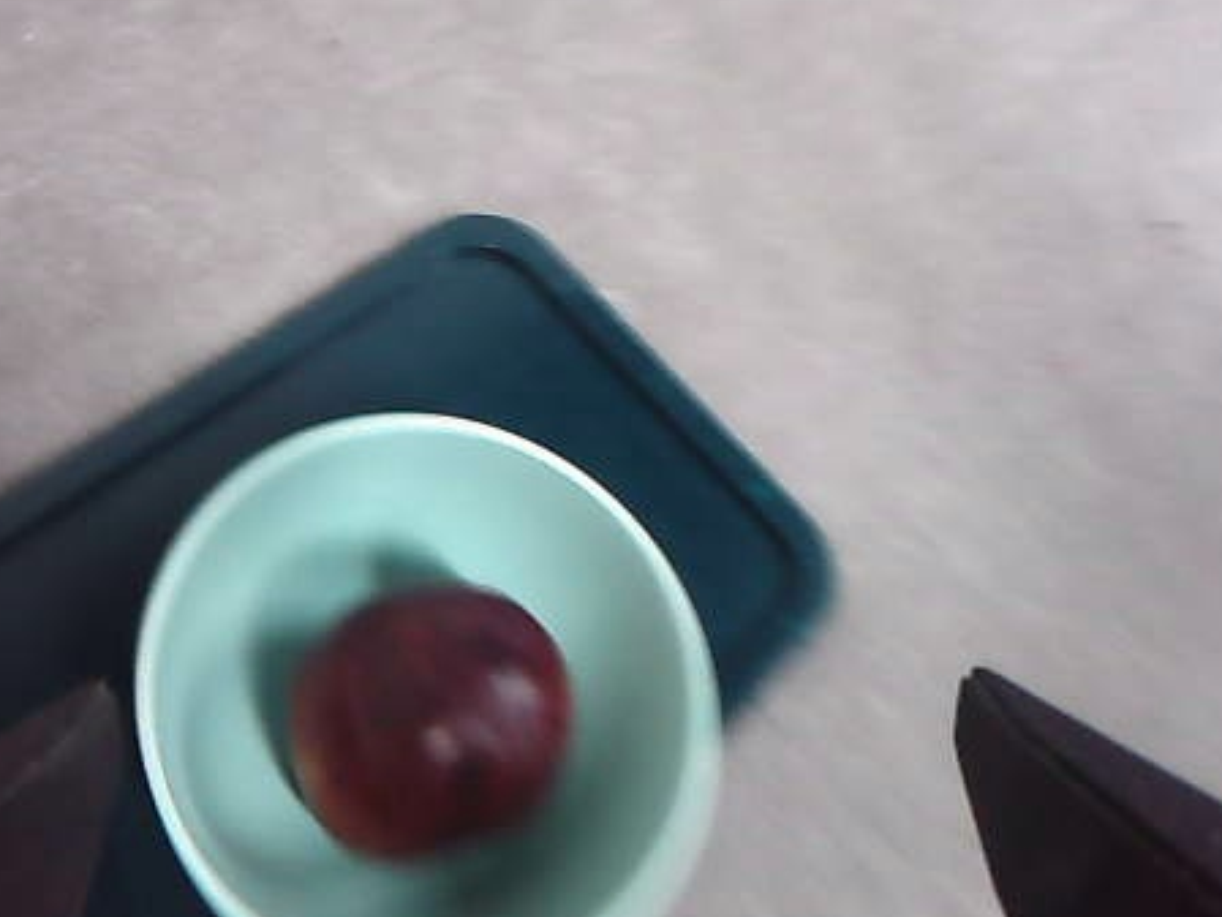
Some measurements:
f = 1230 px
Because of the pale green ceramic bowl @ x=349, y=510, which side of the frame is the risky lane, right or left?
Answer: left
Should a rope on the pale green ceramic bowl @ x=349, y=510 be pulled rightwards to centre it in the frame?
Answer: yes
